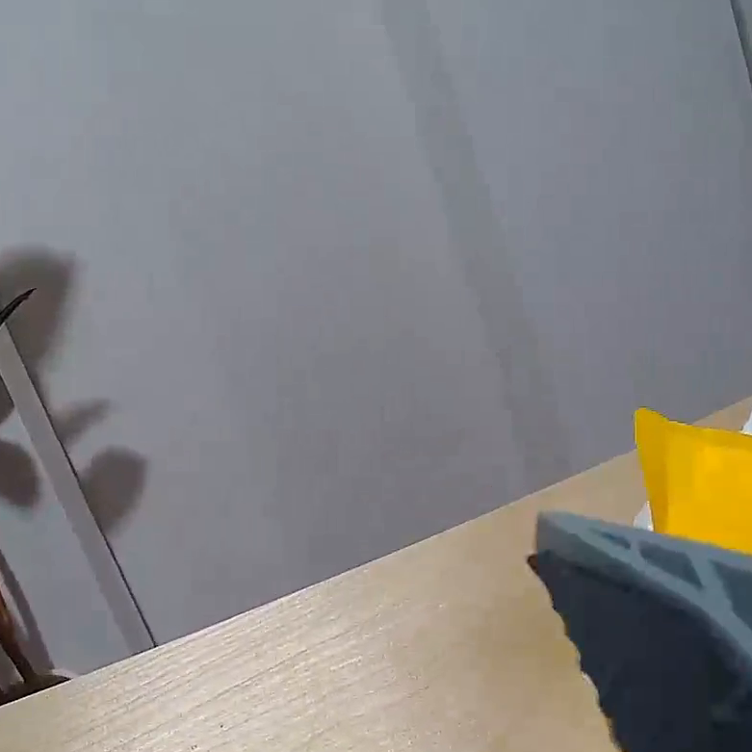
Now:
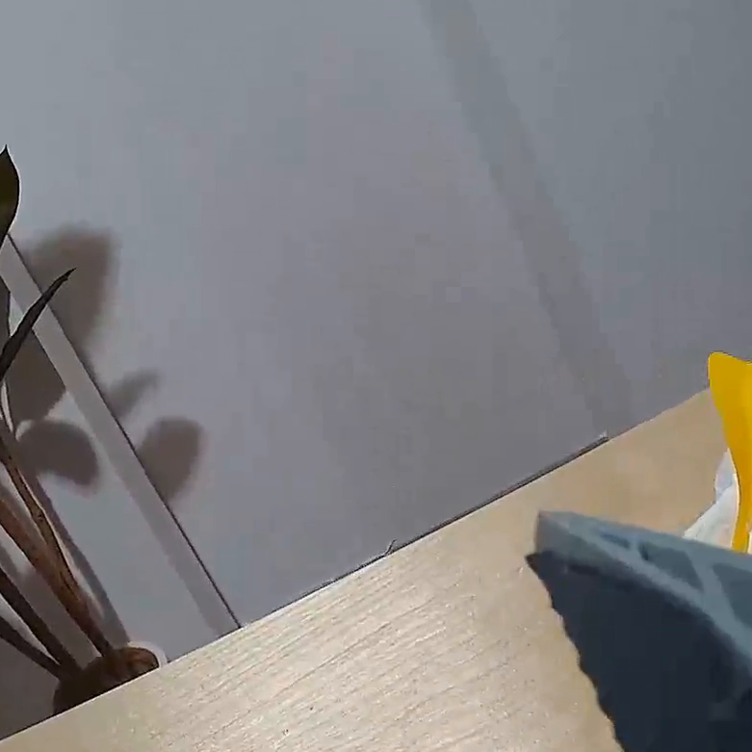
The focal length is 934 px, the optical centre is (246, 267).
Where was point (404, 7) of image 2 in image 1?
[385, 65]
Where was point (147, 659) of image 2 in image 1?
[65, 679]
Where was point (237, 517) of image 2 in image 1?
[172, 552]
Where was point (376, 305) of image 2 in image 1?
[330, 354]
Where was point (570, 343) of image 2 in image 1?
[518, 409]
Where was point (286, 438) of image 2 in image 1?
[230, 479]
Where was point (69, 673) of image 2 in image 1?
out of view
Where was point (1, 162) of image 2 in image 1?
out of view
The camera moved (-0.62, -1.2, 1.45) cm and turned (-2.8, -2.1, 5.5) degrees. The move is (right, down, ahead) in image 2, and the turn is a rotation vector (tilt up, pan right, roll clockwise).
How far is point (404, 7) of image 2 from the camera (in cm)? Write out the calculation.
Match in image 1: (385, 65)
Lens distortion: small
Corrected for the turn = (385, 65) rotated by (2.8, 2.1, -5.5) degrees = (399, 1)
Disparity in y = 1 − 7 = -6 px, too small to triangulate
Depth ≈ 154.2 cm
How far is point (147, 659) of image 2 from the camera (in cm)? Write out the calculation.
Match in image 1: (65, 679)
Lens distortion: too large to triangulate
Depth ≈ 146.8 cm
